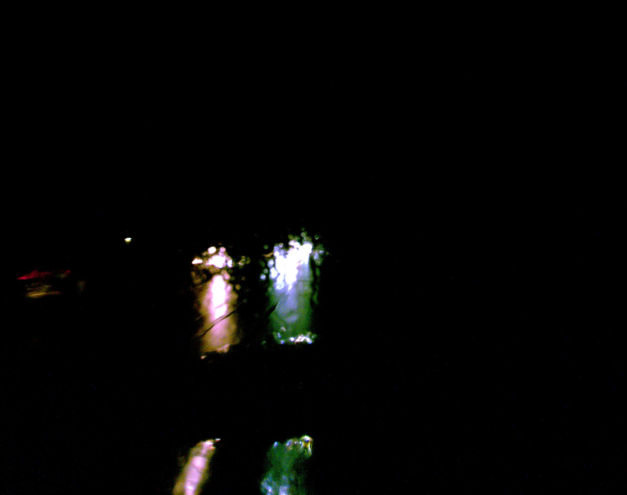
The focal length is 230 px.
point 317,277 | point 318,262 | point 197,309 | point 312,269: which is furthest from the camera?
point 318,262

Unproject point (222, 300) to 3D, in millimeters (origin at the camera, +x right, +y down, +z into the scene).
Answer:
(-2890, 1634, 7136)

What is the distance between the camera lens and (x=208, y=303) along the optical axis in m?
6.77

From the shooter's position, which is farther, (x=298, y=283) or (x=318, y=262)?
(x=318, y=262)

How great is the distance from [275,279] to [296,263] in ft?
43.1

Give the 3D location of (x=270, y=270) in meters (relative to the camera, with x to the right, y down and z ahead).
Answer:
(-3.50, 1.77, 17.21)

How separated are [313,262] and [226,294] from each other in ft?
65.9

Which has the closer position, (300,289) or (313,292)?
(313,292)

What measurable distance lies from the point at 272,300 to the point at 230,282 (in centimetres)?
447

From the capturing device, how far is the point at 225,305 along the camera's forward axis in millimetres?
6542

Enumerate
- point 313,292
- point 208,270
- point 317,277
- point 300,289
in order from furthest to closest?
1. point 208,270
2. point 317,277
3. point 300,289
4. point 313,292

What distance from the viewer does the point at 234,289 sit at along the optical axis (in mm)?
9007

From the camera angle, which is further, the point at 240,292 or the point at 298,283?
the point at 298,283

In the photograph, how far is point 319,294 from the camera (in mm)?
7972

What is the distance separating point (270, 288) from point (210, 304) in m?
2.74

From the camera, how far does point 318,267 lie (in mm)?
19692

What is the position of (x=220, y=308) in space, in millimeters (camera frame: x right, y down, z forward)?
(-2615, 1673, 6332)

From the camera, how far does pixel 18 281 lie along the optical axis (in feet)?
17.6

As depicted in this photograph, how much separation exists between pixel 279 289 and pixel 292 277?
156 inches

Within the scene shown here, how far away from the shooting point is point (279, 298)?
24.4 feet

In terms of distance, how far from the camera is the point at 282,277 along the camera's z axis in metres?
13.1

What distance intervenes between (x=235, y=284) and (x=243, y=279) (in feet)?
5.24

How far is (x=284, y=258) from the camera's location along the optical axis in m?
28.4
